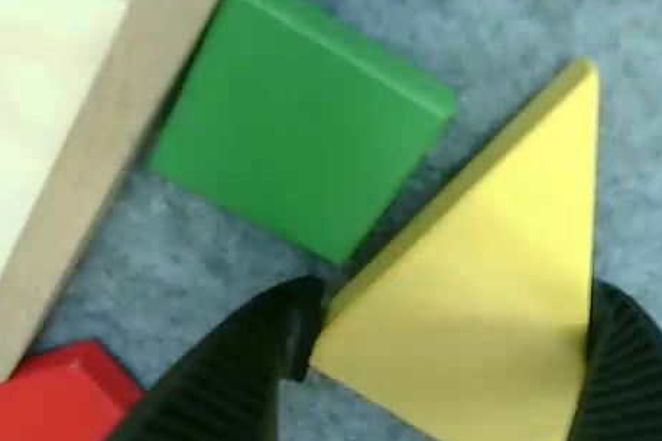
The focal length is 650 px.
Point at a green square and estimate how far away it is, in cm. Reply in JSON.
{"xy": [297, 120], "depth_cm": 9.3}
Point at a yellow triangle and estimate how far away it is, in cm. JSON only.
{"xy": [486, 273], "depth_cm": 9.9}
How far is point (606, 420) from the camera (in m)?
0.09
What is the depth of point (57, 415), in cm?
13.5
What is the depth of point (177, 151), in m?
0.10
